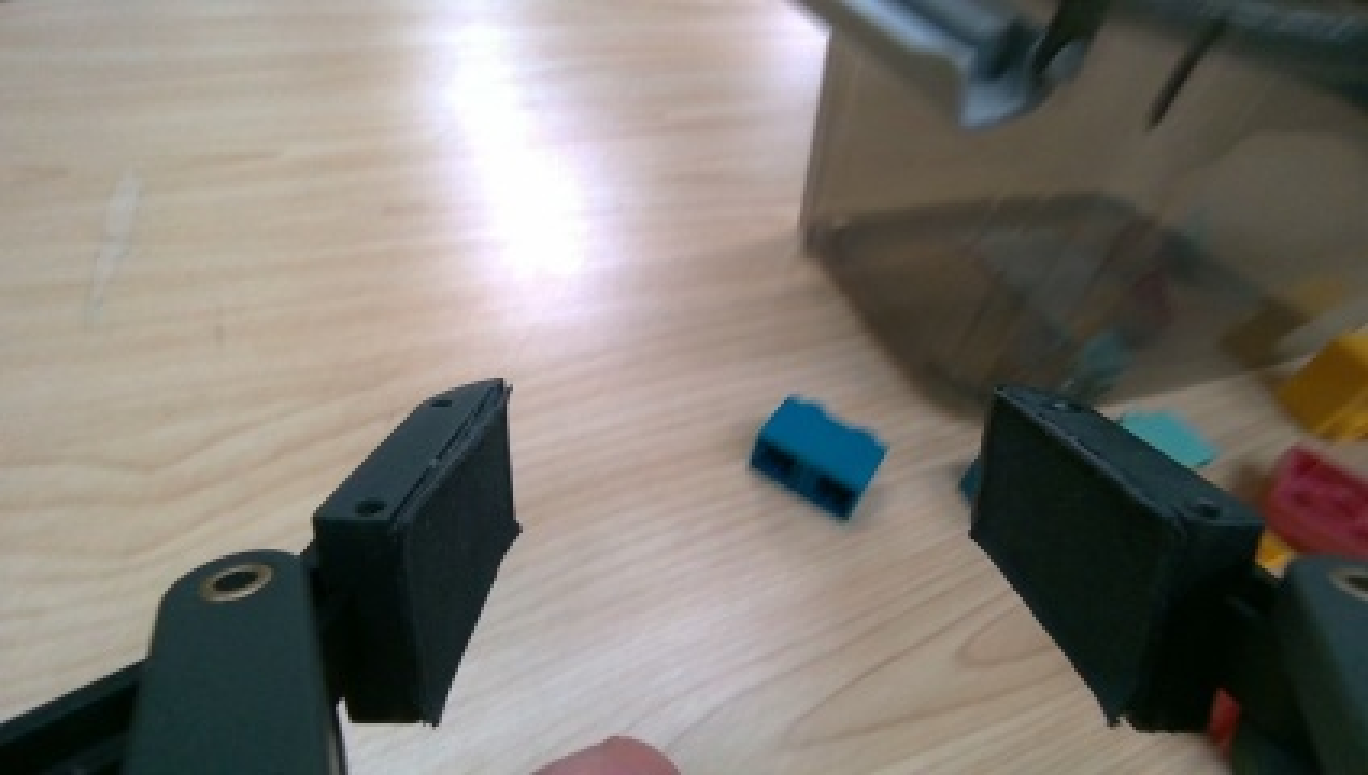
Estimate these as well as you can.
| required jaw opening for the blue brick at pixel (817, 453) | 3 cm |
